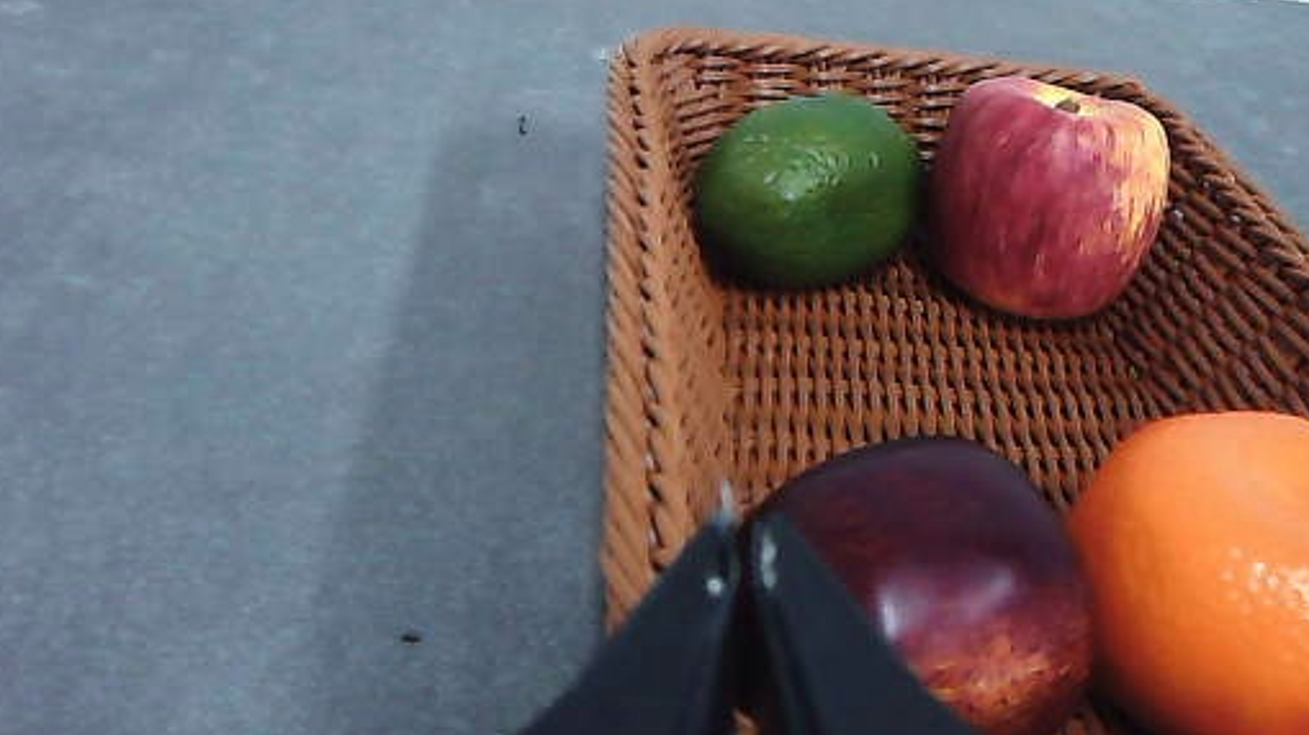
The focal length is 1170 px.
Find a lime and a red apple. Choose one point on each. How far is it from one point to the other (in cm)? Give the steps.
Lime: pixel (811, 178), depth ≈ 33.6 cm
Red apple: pixel (1050, 173), depth ≈ 33.3 cm
Difference across the image ≈ 6.8 cm
Depth difference = 33.6 − 33.3 = 0.3 cm
Straight-line distance = √(difference across the image² + depth difference²) = √(6.8² + 0.3²) = 6.8 cm
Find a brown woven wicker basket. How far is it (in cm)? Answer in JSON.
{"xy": [736, 384], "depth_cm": 32.4}
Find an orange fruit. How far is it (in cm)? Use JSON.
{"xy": [1284, 589], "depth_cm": 20.9}
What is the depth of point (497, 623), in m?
0.259
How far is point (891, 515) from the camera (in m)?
0.204
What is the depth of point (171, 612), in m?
0.248
